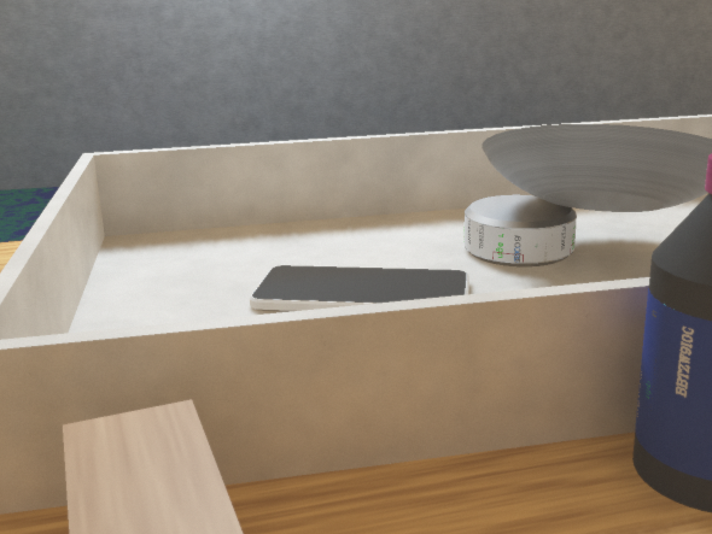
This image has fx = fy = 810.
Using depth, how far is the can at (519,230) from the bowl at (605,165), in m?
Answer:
0.092 m
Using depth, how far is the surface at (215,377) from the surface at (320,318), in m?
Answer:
0.050 m
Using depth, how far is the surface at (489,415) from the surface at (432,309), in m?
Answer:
0.061 m
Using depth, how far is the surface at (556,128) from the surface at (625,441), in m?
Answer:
0.214 m
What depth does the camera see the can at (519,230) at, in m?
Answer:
0.587 m
